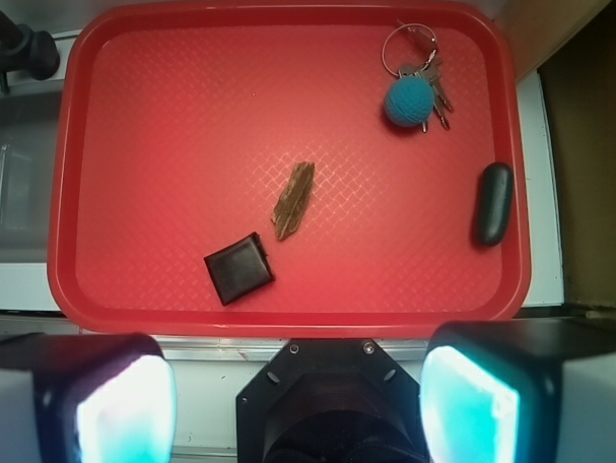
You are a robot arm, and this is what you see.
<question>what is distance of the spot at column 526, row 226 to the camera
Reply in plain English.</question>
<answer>Looks like 11.5 inches.</answer>
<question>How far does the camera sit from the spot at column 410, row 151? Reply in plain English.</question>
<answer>About 12.2 inches.</answer>
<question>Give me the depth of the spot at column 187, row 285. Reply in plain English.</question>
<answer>The depth is 11.4 inches.</answer>
